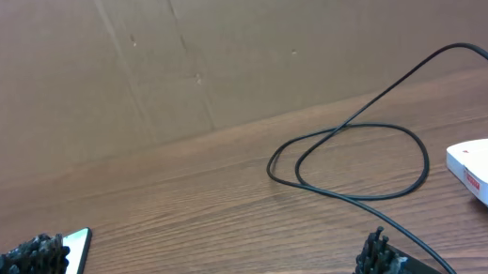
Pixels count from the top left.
Q: Left or right: which way must the jaws travel to line up with the charger at (357,161)? Tell me briefly.
A: The answer is right.
Q: Relative to the hand, does the socket at (484,165) fall on the left or right? Tell me briefly.
A: That's right.
Q: How far ahead of your fingertips is the socket at (484,165), counting only the way the gripper faces, in millimeters? Tell me briefly.
A: Looks like 165 millimetres.
Q: By how much should the gripper move forward to bring its tips level with the charger at (357,161), in millimeters? Tell me briefly.
A: The charger at (357,161) is 287 millimetres ahead.
